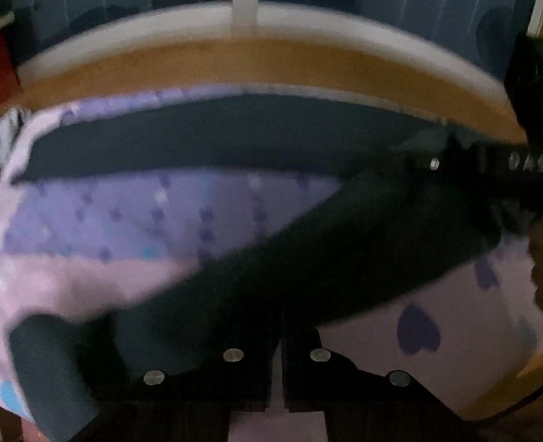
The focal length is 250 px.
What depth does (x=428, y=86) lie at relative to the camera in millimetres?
334

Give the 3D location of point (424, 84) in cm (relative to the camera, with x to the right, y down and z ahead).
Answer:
(25.9, -24.1, 33.2)

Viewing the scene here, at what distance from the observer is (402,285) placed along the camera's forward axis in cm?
16.4

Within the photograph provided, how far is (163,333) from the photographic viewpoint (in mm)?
127

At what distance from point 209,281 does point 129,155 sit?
164 millimetres

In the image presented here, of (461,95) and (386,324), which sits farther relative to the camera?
(461,95)

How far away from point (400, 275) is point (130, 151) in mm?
272

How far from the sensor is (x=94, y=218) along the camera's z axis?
183mm

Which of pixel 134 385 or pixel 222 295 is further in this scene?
pixel 222 295

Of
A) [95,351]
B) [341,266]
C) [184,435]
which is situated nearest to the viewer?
[184,435]

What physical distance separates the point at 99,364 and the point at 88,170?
19.2 cm

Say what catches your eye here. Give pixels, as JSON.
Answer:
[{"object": "dark navy garment", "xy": [212, 142]}, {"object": "wooden headboard", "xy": [270, 64]}, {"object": "lilac heart-print sheet", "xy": [464, 325]}]

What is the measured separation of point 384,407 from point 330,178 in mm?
202

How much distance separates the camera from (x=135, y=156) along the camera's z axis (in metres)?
0.22

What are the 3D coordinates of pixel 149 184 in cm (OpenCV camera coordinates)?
(-10.8, -3.3, 20.6)

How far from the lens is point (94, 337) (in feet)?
0.39

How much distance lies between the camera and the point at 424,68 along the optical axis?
320 millimetres

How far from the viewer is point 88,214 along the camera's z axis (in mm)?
184
